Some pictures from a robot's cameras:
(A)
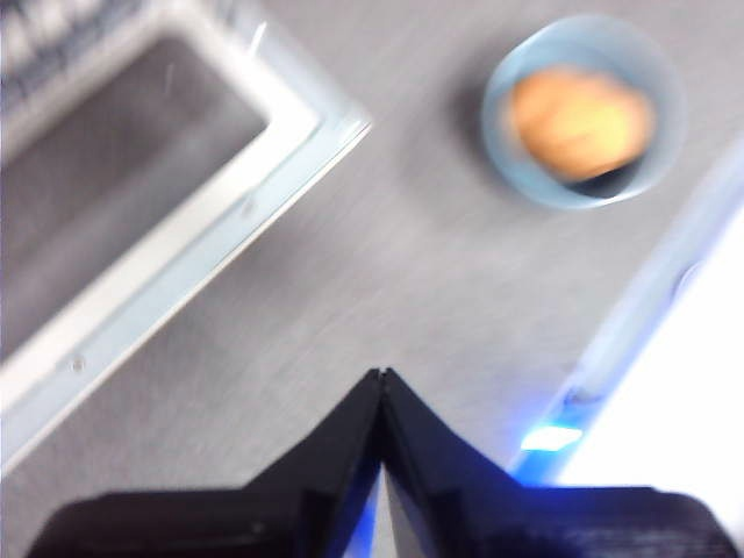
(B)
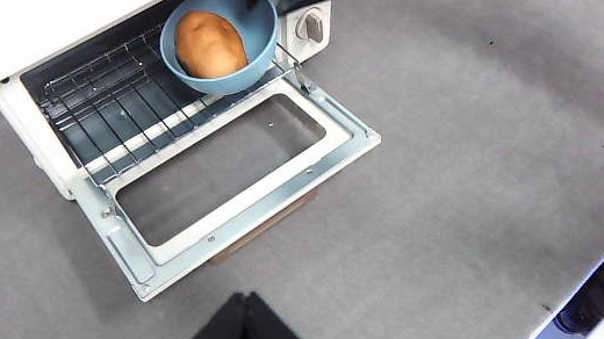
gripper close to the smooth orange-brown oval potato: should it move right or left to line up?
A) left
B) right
A)
